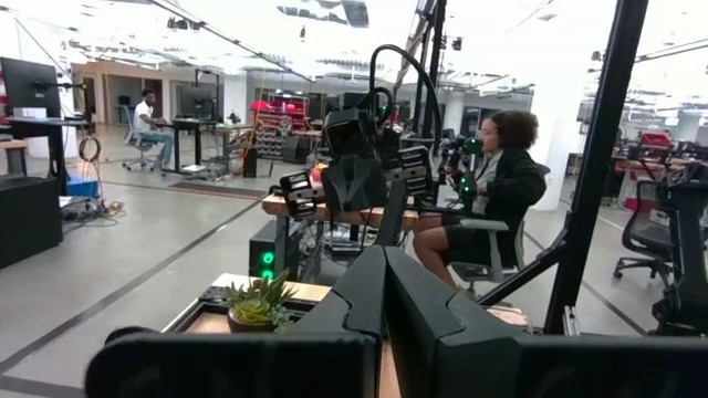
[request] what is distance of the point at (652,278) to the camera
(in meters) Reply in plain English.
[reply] The distance from the camera to the point at (652,278) comes out to 3.22 m.
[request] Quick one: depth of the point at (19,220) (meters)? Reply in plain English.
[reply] The range from the camera to the point at (19,220) is 2.67 m.
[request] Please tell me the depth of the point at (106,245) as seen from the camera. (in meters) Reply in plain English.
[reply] The point at (106,245) lies at roughly 3.11 m from the camera.
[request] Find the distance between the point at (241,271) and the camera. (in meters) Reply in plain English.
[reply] Seen from the camera, the point at (241,271) lies at a depth of 2.85 m.
